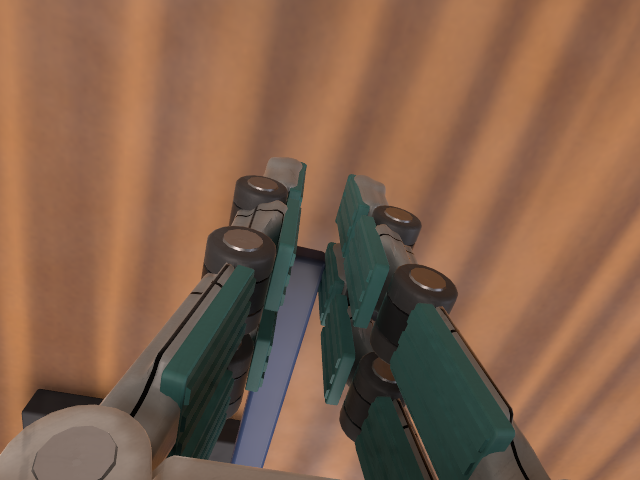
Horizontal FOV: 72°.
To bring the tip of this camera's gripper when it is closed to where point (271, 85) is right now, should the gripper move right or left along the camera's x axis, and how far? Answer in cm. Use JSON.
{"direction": "left", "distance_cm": 2.2}

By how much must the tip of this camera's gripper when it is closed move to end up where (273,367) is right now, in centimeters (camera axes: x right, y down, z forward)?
(-1.7, 5.0, 3.8)

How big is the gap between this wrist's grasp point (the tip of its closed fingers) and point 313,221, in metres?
0.110

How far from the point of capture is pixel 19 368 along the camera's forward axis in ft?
1.014

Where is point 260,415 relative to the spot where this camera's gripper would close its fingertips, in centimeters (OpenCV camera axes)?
(-2.4, 7.5, 5.2)

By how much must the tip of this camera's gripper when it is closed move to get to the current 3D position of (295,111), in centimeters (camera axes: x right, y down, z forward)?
(-1.0, -7.0, 7.9)

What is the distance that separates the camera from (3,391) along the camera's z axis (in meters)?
0.319

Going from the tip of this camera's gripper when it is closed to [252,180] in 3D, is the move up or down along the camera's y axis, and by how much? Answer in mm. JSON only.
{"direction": "up", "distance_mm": 21}

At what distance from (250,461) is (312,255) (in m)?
0.117

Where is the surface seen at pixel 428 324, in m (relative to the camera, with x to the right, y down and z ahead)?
(0.021, 0.017, 0.087)

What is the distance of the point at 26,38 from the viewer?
0.210 meters

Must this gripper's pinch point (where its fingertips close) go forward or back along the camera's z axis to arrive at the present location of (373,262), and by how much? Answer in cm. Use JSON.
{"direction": "back", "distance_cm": 4.4}

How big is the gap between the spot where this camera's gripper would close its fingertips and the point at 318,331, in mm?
159

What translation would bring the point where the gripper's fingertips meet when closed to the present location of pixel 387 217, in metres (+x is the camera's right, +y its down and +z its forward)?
(0.022, -0.010, -0.023)

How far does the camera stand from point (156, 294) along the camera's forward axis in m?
0.281

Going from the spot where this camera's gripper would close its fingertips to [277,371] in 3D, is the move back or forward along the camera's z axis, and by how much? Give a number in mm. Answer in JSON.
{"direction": "forward", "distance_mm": 39}

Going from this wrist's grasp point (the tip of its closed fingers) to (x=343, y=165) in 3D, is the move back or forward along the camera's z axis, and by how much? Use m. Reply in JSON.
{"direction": "forward", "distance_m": 0.093}

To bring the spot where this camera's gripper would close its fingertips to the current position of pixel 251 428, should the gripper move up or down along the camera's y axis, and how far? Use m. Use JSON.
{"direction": "down", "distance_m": 0.083}
